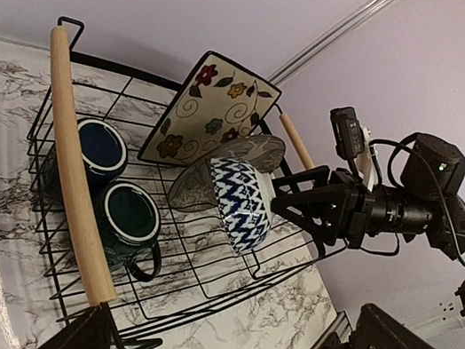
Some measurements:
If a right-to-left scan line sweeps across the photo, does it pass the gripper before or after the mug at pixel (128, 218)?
Before.
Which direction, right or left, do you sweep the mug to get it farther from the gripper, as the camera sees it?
Left.
